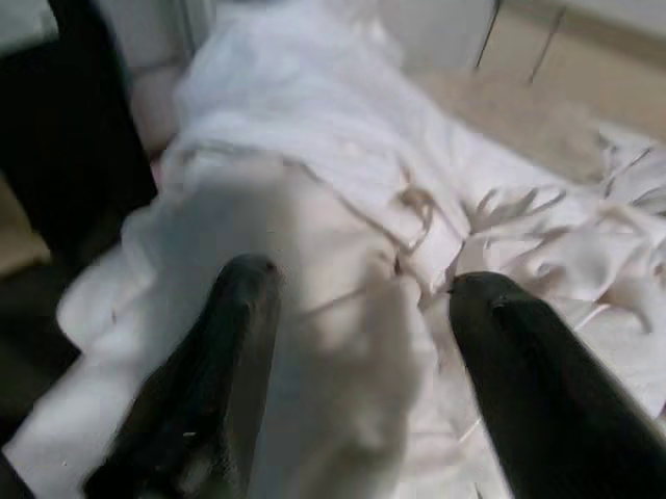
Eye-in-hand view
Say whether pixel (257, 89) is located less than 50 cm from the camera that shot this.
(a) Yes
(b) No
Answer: (a)
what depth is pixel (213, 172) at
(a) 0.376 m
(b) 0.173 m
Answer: (b)
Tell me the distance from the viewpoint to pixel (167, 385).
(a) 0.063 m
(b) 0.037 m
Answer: (a)
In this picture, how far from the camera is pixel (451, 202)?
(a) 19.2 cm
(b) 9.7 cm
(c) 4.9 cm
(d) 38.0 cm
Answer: (a)
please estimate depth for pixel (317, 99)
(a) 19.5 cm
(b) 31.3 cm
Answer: (a)
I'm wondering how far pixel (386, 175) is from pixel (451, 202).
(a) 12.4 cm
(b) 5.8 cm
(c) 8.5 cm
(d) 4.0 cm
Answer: (d)
